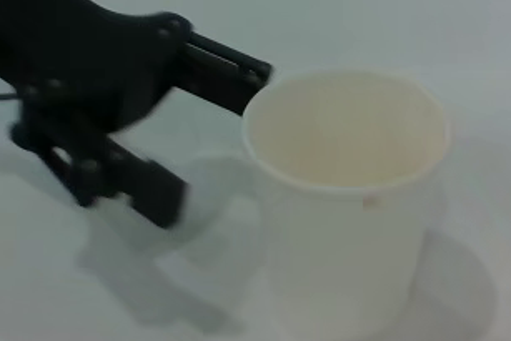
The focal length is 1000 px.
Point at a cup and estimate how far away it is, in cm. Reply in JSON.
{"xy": [348, 202], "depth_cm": 32.7}
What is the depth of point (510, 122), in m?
0.51
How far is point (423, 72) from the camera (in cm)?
54.4
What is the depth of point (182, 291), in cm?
41.7
